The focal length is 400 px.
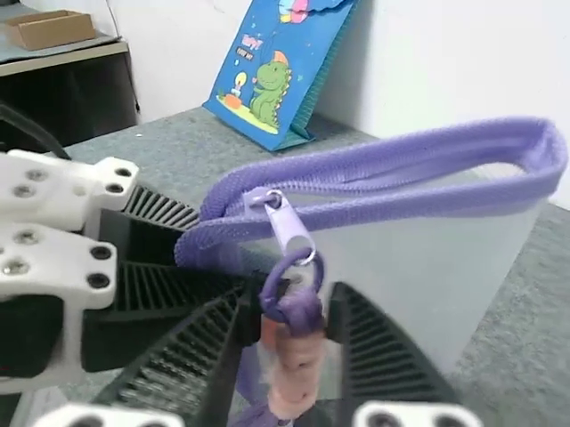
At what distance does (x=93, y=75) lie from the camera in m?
1.238

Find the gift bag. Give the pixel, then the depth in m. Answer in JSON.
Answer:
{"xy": [275, 72], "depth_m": 0.587}

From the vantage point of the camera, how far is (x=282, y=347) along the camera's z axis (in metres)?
0.141

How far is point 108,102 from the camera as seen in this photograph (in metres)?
1.321

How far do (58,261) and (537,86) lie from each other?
483mm

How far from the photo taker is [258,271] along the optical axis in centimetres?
14.8

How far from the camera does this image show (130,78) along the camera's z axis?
1.267 metres

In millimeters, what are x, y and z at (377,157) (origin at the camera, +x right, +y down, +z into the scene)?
(27, -18, 129)

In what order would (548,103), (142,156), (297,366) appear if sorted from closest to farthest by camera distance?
(297,366)
(548,103)
(142,156)

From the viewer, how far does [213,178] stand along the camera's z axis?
0.523 metres

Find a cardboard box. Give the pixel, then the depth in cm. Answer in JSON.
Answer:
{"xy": [45, 28], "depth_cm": 111.0}

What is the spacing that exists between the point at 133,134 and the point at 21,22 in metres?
0.857

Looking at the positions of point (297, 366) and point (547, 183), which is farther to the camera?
point (297, 366)

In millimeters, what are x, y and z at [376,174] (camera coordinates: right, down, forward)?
(27, -13, 132)

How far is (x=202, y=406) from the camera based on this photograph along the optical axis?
73 mm

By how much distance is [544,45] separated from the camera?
1.353ft

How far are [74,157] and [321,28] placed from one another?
0.397 m

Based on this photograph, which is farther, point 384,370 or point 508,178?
point 508,178

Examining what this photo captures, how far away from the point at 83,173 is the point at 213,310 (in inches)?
2.58
